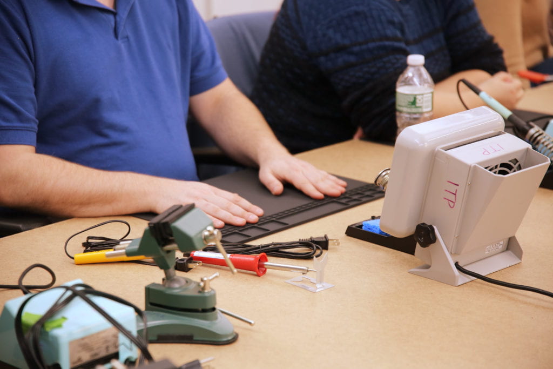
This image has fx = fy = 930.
Q: In this picture, how far from the camera is the white plastic stand seen at 447,268?
A: 1.27 m, roughly.
Q: Tell me the distance between the camera and the soldering iron with red handle seen at 247,262.
A: The soldering iron with red handle seen at 247,262 sits about 1.29 m away.
Q: Distance from camera to the black power cord seen at 280,248: does it exceed 0.5 m?
A: yep
Q: Find the depth of the black base tray seen at 382,239.
A: 1.39 m from the camera.
Q: Distance from the black base tray seen at 382,239 to the soldering iron with red handle seen at 247,262?
A: It's about 0.22 m.
Q: Tell me the distance between the camera and the plastic water bottle seen at 413,94.
A: It's roughly 1.76 m from the lens.
Q: I need the actual distance from the plastic water bottle seen at 413,94 to the point at 327,64, not the on-screen one.
A: Roughly 0.25 m.
